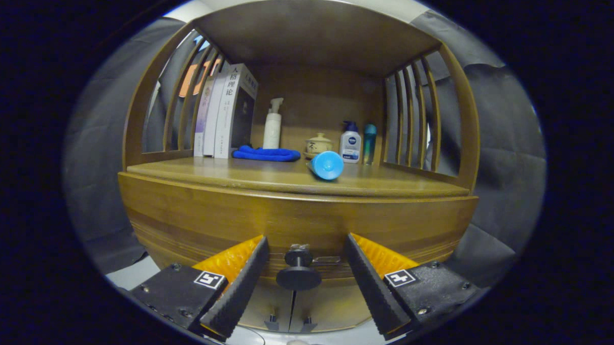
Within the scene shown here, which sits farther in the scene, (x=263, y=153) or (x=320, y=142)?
(x=320, y=142)

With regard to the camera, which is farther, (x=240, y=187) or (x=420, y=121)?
(x=420, y=121)

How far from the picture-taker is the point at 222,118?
30.1 cm

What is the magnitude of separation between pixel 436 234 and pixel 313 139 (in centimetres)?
36.3

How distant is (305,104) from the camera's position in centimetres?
45.8

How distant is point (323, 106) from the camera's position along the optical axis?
1.517 feet

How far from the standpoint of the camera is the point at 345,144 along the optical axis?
450 mm

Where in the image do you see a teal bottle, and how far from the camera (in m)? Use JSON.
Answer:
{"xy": [369, 141], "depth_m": 0.467}

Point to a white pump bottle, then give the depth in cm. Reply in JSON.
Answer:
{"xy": [273, 126], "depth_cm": 41.8}

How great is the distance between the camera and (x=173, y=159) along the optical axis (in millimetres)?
241

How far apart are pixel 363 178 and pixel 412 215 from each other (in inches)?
3.24

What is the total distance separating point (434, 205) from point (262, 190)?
0.187 meters

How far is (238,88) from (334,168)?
31.4 centimetres

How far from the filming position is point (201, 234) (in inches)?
5.17

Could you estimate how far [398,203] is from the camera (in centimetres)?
13.6

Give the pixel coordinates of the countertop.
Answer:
(220, 173)

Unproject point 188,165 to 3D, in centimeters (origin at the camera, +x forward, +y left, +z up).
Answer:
(19.2, 17.3, 1.3)

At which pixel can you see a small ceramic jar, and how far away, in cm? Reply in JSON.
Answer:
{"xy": [317, 144], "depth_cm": 40.7}

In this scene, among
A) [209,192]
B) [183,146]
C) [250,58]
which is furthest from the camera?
[250,58]

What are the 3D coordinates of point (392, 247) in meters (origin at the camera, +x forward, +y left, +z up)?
(0.146, -0.096, -0.097)

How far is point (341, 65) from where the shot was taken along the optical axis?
41.4cm

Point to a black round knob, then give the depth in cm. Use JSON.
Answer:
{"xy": [298, 273], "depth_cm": 9.6}

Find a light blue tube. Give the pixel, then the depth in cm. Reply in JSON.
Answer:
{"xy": [327, 165], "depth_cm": 16.4}
